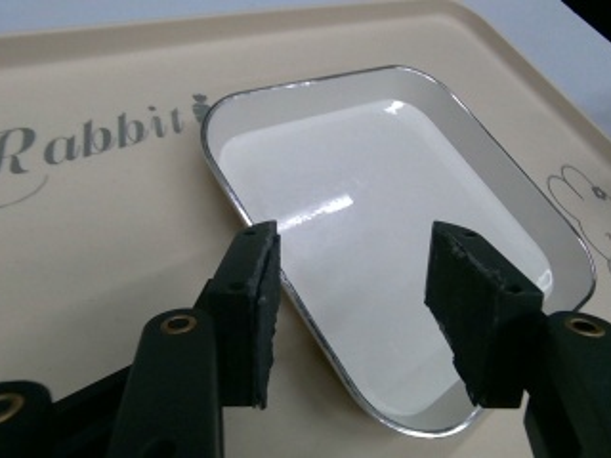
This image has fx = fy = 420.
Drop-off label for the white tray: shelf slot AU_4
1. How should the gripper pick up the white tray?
Grip it firmly by its raised rim and keep it level while lifting.
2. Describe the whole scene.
An empty white tray with rounded corners and a silver-coloured rim rests on a larger cream tray. The cream tray has the word "Rabbit" printed on it and part of a line drawing at the right. Two black gripper jaws reach in from the bottom of the view, and a pale surface is visible beyond the trays.
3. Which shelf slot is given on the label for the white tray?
The label gives shelf slot AU_4.
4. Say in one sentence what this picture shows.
A shallow white tray with a shiny metallic rim sits on a larger beige tray, with the black jaws of a gripper in front of it.
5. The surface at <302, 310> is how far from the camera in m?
0.145m.
